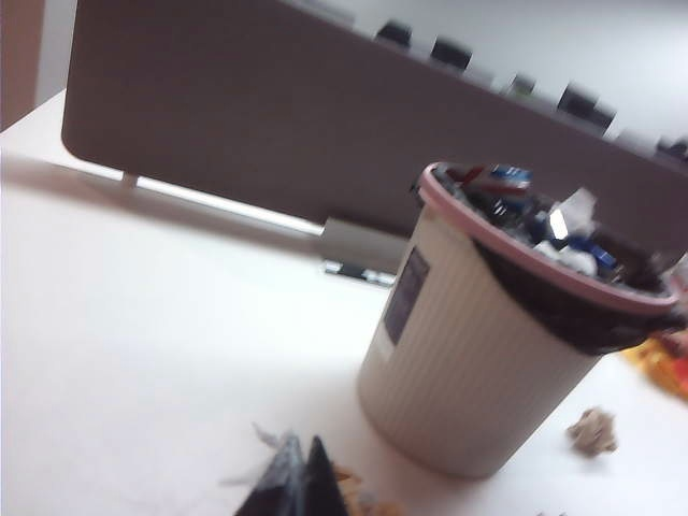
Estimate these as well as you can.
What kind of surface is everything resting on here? A smooth, pale, whitish surface
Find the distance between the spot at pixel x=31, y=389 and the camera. 41.7cm
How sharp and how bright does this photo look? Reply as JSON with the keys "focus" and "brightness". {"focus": "soft and somewhat blurry", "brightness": "very bright, with washed-out pale areas"}
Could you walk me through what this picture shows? A tilted view shows a ribbed, off-white bin with a pinkish rim and a dark liner, filled with mixed rubbish. A few crumpled scraps lie around it, and a long dark panel runs behind it with several dark objects along its top. The dark tips of a gripper poke in at the bottom edge.
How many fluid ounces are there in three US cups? Three US cups equal 24 US fluid ounces.
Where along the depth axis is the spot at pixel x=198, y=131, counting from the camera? 75.5cm
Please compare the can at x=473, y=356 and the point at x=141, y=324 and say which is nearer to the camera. the can
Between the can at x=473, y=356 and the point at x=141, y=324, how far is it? 35.2cm
